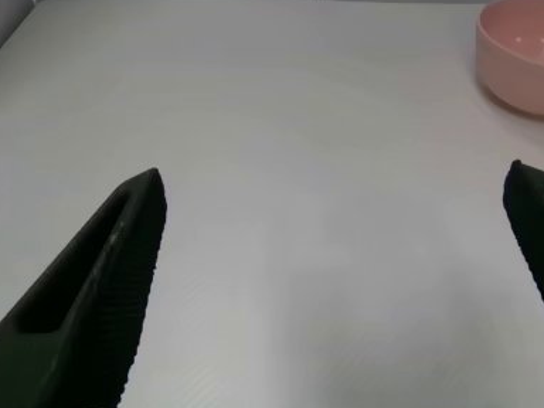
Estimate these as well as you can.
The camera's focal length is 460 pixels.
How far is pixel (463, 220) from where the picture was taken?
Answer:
around 33.1 cm
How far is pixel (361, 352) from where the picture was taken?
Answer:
around 26.5 cm
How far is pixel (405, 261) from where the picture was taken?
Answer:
around 30.8 cm
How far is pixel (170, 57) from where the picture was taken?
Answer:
around 50.5 cm
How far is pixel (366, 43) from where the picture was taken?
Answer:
around 51.7 cm
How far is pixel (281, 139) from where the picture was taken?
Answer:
around 40.1 cm
